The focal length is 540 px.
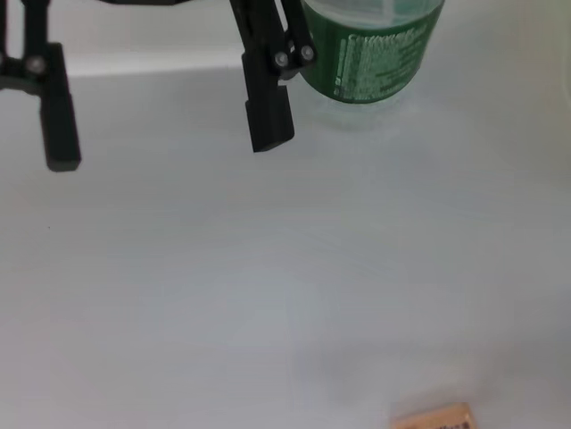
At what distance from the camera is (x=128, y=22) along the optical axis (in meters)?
0.288

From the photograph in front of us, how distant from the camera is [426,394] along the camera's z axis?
22.7cm

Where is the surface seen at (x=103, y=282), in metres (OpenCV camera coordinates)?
(-0.084, 0.030, 0.244)

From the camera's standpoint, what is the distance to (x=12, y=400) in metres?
0.229

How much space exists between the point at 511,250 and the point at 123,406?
0.182m

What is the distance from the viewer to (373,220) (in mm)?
251

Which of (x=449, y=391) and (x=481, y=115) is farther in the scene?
(x=481, y=115)

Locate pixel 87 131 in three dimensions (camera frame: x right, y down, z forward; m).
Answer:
(-0.100, -0.041, 0.267)

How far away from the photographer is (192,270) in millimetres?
245

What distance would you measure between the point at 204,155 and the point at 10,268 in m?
0.101

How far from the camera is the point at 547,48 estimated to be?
0.913ft

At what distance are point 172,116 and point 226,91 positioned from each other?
1.17 inches

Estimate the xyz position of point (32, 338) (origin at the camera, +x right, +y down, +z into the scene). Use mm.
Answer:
(-112, 53, 237)

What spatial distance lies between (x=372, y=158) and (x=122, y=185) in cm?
12.0

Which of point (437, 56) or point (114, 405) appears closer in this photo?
point (114, 405)

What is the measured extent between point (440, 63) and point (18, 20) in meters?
0.226

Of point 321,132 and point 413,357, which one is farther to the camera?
point 321,132

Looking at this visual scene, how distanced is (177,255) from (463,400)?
138 millimetres

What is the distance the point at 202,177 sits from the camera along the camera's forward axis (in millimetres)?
259

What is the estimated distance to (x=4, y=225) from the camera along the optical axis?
0.829 feet

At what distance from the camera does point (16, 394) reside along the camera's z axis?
0.753 ft
